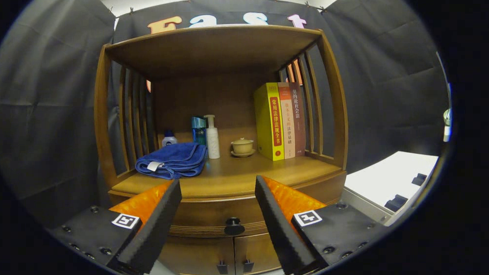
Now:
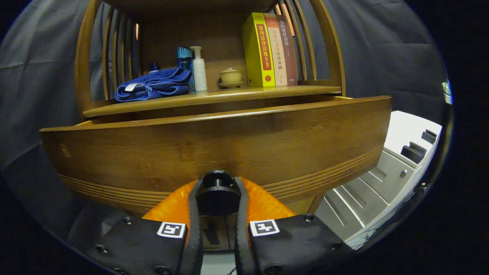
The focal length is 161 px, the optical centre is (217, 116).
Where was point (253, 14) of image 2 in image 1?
[267, 85]
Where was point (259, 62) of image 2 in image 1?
[270, 137]
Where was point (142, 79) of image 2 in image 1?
[163, 156]
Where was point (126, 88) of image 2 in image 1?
[148, 166]
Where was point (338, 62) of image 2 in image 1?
[344, 148]
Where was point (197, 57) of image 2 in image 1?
[211, 126]
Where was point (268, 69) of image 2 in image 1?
[279, 144]
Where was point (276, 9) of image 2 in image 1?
[289, 70]
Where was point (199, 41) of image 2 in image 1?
[211, 106]
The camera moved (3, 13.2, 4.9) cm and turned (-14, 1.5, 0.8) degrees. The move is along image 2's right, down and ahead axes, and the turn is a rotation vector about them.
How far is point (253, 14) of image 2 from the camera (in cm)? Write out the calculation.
Match in image 1: (267, 85)
Lens distortion: too large to triangulate
Depth by eye: about 38.7 cm
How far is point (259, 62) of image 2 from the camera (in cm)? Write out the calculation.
Match in image 1: (270, 137)
Lens distortion: too large to triangulate
Depth by eye: about 42.7 cm
